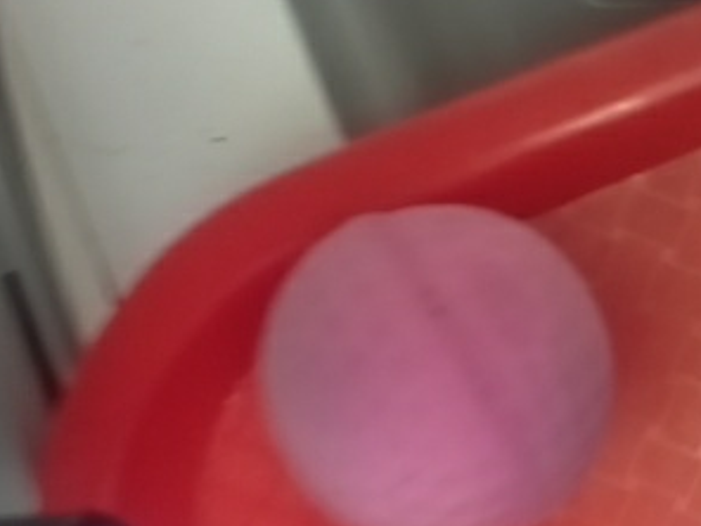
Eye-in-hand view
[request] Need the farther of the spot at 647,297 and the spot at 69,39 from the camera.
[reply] The spot at 69,39.
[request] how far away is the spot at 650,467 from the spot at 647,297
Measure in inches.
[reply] Around 1.0 inches.
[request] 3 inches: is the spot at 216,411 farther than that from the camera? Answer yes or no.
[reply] Yes.
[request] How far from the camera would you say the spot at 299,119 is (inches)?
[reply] Around 5.0 inches.
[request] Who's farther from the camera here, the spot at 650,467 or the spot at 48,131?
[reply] The spot at 48,131.
